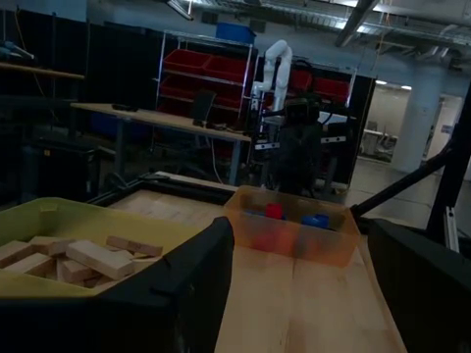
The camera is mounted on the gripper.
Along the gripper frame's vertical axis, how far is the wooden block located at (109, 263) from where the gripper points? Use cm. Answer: Down 16 centimeters.
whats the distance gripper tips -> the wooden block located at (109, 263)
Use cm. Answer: 33 centimeters.
